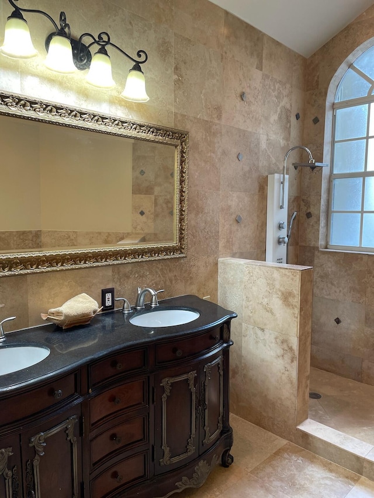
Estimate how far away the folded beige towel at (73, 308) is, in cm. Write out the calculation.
Edges: (47, 313), (98, 303)
True size ≈ 24.7 cm
Size in pixels = √((98 - 47)² + (313 - 303)²) = 52 px
Focal length ≈ 350 px
Depth = focal length · true size / size in pixels = 350 · 24.7 / 52 = 166.2 cm
